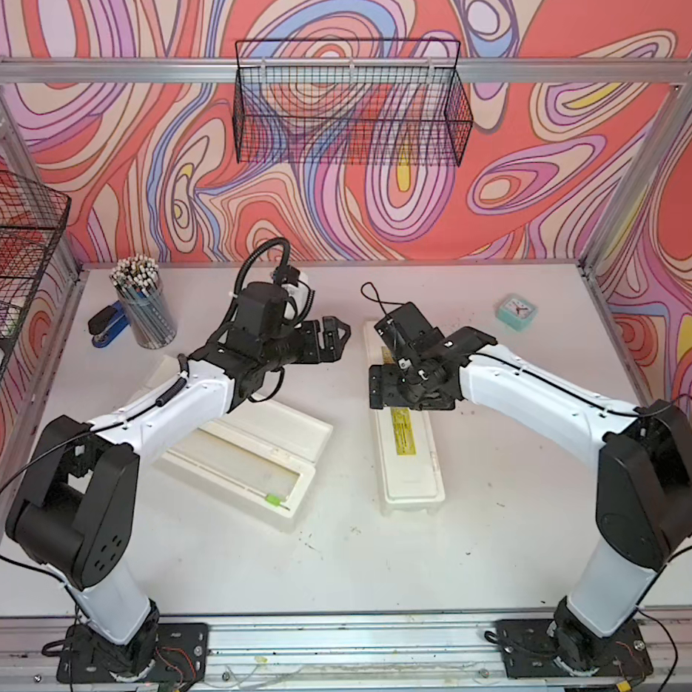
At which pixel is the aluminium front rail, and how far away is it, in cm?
(359, 679), 73.6 cm
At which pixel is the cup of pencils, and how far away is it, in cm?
(138, 279), 95.3 cm
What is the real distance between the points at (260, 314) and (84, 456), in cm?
26.4
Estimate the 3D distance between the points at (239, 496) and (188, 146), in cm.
65.5
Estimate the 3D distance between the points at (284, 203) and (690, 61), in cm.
75.1
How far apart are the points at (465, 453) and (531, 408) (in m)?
0.406
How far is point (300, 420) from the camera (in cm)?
89.7
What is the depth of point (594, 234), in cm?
121.9
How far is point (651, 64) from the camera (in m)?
0.911
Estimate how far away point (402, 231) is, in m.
1.208
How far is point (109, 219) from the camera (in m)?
1.160
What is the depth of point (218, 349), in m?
0.679
